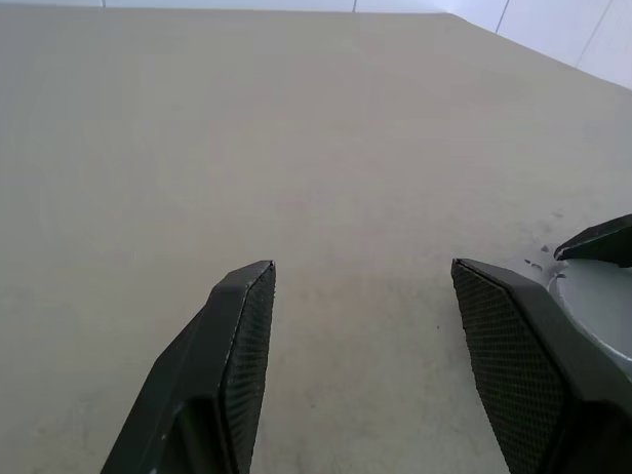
Quick one: depth of pixel 325,393? Tell me briefly. Approximately 162 mm.
What distance separates pixel 536,400 from pixel 173,368? Tell me briefly. They're about 59 mm apart.
I'd like the distance from the camera to pixel 290,240. Tell me briefly. Somewhere near 227 mm.
Roughly how far is pixel 290,240 from pixel 479,175 in the actual scene? Tell me briefly. Just about 167 mm.
What distance is pixel 173,368 from the camera at? Tell me briefly. Roughly 65 mm.
Please tell me the depth of pixel 542,403 as seen from the camera. Tell me briefly. 63 mm.
I want to know how far pixel 479,175 is from the camera. Tell me briefly. Somewhere near 306 mm.
